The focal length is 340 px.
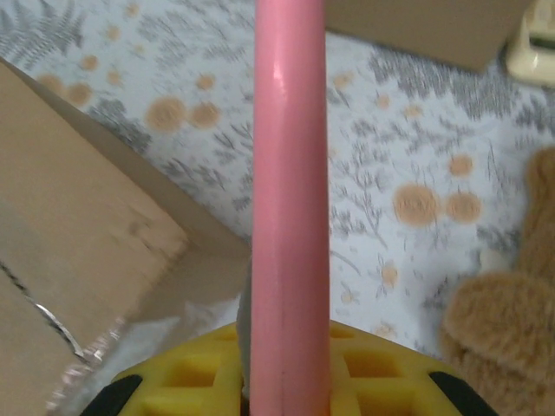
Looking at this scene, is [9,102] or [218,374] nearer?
[218,374]

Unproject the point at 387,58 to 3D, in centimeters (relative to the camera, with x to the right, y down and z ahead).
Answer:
(10.7, -14.9, 33.7)

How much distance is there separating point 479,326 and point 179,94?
33.0 cm

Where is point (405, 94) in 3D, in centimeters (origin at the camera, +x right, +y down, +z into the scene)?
(12.1, -11.0, 32.6)

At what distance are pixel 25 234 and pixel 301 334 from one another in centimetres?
15.6

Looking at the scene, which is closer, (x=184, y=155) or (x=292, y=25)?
(x=292, y=25)

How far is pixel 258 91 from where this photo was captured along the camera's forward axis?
0.06 metres

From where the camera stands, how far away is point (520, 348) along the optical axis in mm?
178

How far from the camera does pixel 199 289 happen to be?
0.20m

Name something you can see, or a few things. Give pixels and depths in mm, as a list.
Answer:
- brown plush toy [503, 321]: 187 mm
- pink rod [290, 199]: 54 mm

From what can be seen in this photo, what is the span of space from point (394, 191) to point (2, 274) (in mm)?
280

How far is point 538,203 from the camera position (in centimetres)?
26.6

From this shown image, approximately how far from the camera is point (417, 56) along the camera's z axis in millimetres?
333

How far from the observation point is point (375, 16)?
0.995 feet

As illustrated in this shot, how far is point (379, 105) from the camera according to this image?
1.071 ft

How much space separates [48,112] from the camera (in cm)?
16.7

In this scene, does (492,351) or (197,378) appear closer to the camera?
(197,378)

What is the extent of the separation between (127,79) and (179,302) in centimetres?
28.8
